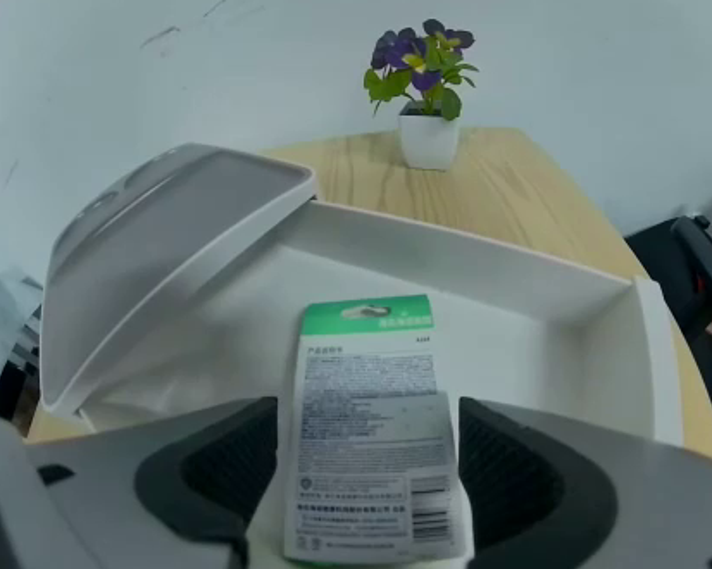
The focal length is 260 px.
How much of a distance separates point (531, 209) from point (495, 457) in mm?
245

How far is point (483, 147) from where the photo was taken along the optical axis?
315 mm

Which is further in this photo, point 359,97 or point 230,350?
point 359,97

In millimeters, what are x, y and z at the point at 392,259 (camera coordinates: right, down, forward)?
(23, -16, 163)

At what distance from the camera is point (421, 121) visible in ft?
0.769

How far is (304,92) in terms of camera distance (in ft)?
1.151

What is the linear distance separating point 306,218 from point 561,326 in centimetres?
17.9

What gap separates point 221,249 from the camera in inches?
4.69

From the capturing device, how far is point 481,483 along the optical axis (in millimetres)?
66

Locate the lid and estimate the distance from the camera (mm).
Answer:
[161,254], 125 mm

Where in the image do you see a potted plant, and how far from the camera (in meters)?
[418, 81], 0.199 meters

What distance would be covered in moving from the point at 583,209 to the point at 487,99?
273 millimetres

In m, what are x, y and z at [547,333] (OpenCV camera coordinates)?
(0.118, 0.031, 0.137)

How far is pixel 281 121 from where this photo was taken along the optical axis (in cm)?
38.4

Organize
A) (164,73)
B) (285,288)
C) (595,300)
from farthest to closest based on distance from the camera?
1. (164,73)
2. (285,288)
3. (595,300)

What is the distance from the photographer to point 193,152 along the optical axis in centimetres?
22.9

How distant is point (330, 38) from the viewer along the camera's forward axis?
292mm

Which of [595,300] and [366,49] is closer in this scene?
[595,300]

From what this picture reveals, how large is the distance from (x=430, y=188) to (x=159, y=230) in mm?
247

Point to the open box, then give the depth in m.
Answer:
(564, 330), 0.135 m
